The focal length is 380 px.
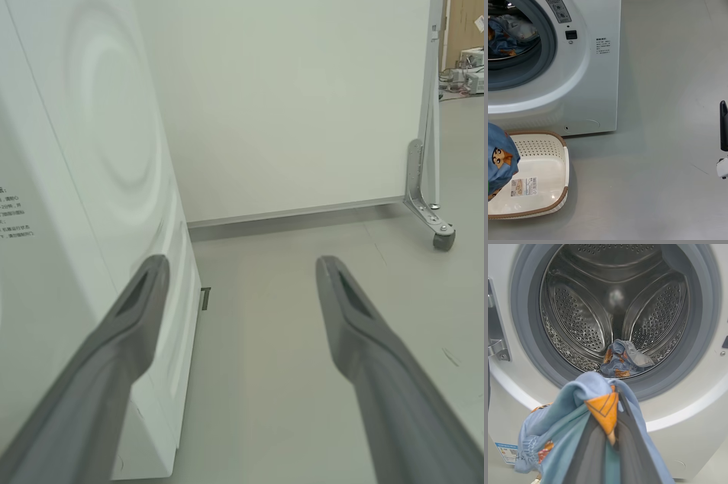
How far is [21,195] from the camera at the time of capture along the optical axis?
302mm

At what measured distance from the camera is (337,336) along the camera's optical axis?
9.4 cm

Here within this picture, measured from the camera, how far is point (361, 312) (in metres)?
0.096

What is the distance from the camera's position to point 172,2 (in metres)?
0.904

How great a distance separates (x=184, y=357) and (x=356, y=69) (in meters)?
0.827

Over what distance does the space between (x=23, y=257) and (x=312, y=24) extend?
0.895 meters

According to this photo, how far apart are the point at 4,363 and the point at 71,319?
0.354 ft

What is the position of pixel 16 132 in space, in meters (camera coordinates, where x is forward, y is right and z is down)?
(0.282, -0.172, -0.083)

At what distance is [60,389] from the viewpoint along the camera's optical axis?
68mm

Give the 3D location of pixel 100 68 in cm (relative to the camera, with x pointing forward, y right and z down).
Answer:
(45.8, -17.2, -21.0)

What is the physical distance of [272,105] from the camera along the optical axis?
1.025 meters

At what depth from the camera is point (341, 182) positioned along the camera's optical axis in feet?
3.741

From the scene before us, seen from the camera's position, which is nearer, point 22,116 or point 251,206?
point 22,116

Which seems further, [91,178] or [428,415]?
[91,178]

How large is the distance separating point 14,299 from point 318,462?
1.579 ft

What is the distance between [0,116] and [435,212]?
1214 millimetres

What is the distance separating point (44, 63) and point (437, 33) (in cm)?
96.8

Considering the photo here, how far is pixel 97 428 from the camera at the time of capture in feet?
0.199

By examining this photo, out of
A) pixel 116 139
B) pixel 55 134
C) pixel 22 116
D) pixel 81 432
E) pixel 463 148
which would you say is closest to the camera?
pixel 81 432

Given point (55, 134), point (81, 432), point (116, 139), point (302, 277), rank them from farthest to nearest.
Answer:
point (302, 277) > point (116, 139) > point (55, 134) > point (81, 432)

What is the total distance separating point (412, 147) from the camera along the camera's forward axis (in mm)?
1099

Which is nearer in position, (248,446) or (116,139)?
(116,139)

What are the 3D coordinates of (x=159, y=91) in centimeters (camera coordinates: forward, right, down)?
(99.1, -21.6, -39.1)
